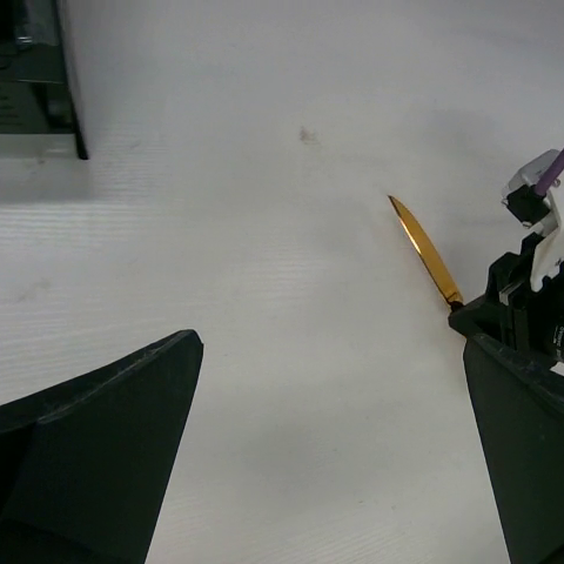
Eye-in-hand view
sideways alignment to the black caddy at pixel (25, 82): 135 mm left
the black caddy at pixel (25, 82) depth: 195 mm
